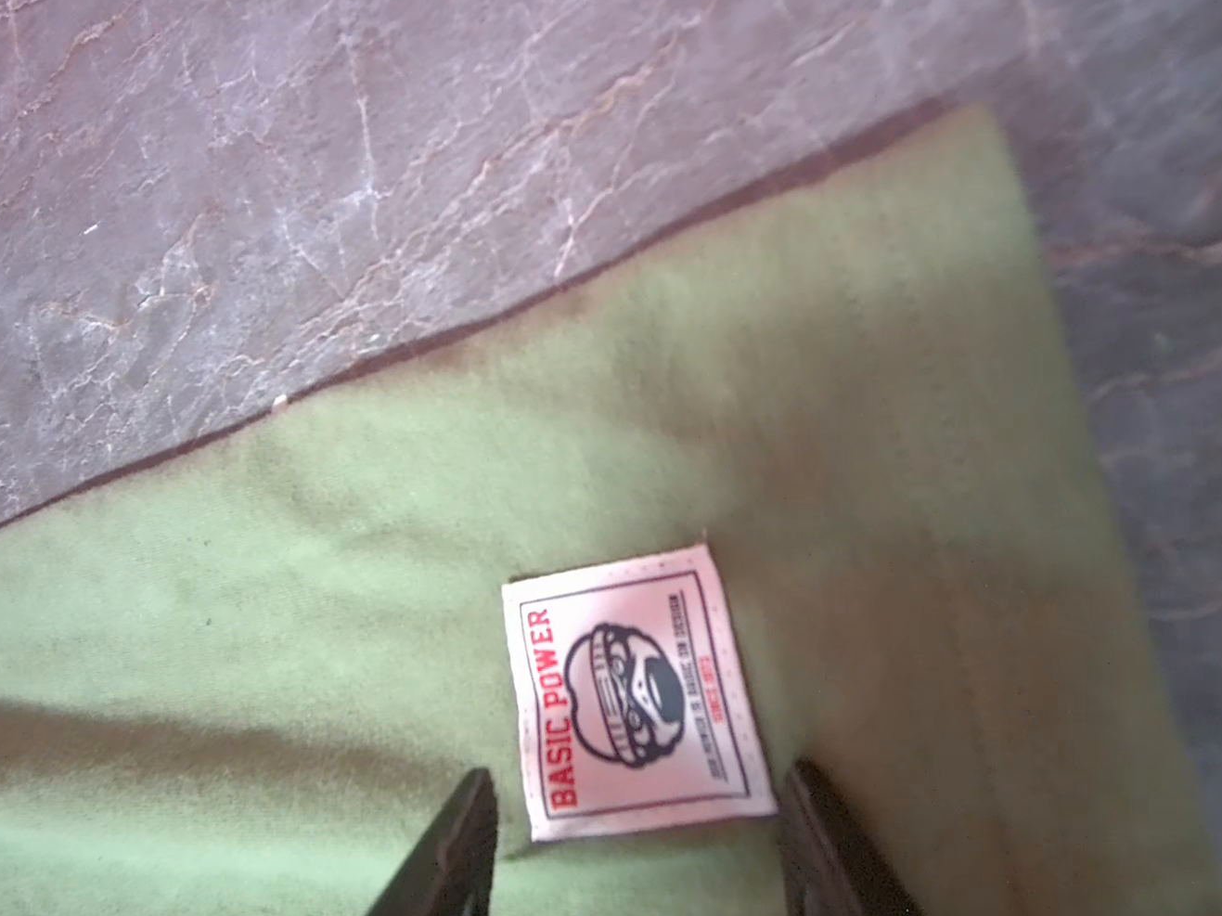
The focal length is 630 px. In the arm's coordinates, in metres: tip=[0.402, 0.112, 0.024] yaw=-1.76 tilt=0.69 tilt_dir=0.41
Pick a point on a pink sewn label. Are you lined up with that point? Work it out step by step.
Pink sewn label: at (632, 695)
Going straight down, the gripper lands at: (651, 780)
Error right in the picture ~ -0.004 m
Error up in the picture ~ 0.014 m
Picture right, in the arm's axes = (cos(yaw), sin(yaw)) = (cos(-1.76), sin(-1.76)) = (-0.188, -0.982)
Picture up, in the arm's axes = (-sin(yaw), cos(yaw)) = (0.982, -0.188)
Move = error right * picture right + error up * picture up = -0.004 * (-0.188, -0.982) + 0.014 * (0.982, -0.188) = (0.014, 0.001) m
Target = tip + move = (0.402, 0.112) + (0.014, 0.001) = (0.416, 0.113) m
Distance to move = sqrt(0.014**2 + 0.001**2) = 0.014 m
Lined up (within 0.02 m)? 0.014 < 0.02, so yes
